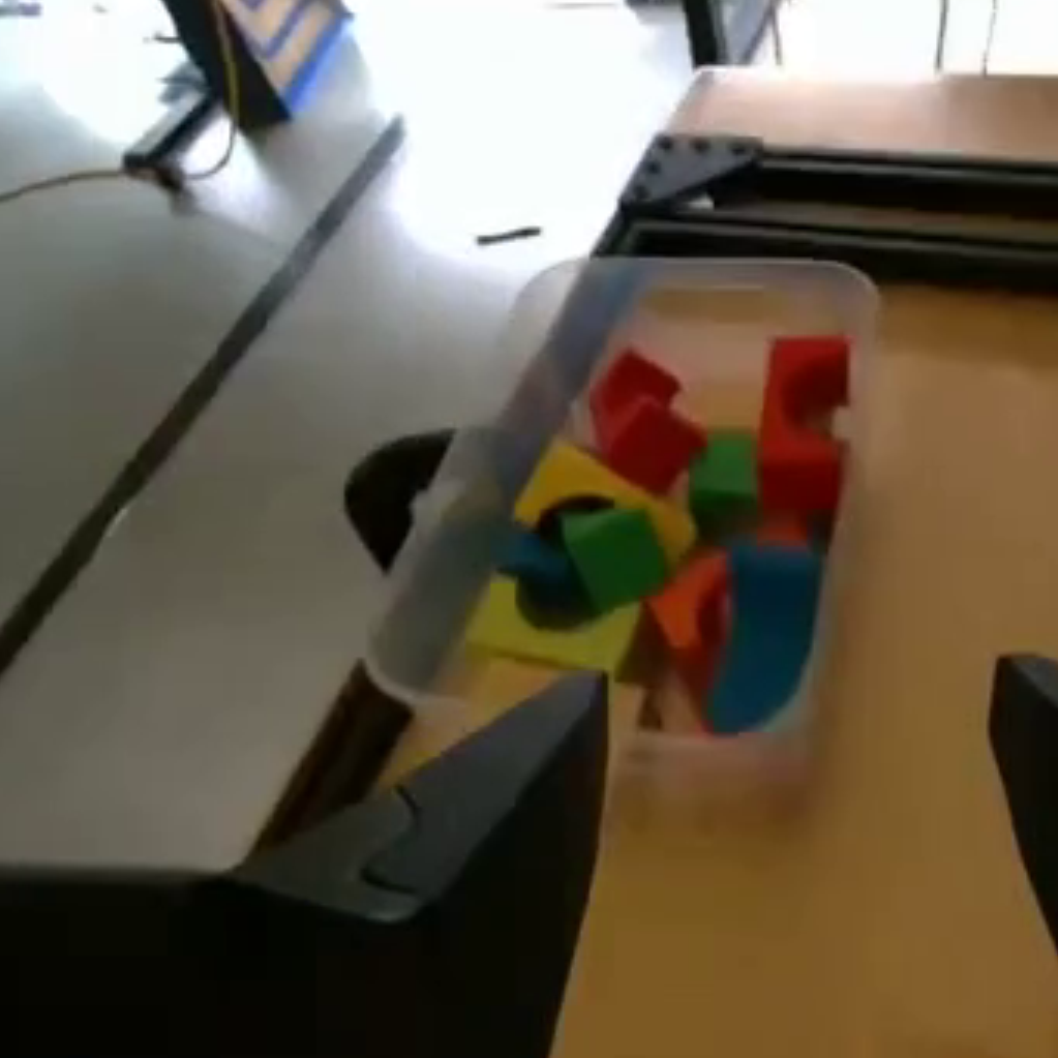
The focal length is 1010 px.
[request] After img = np.flipud(img), which side of the green block at (612, 541) is the blue block at (777, 572) on, left or right?
[reply] Right.
[request] Tap the blue block at (777, 572) on its right side, camera view. Does the blue block at (777, 572) end up closer or farther, relative to the yellow-green block at (584, 646)?
[reply] Closer.
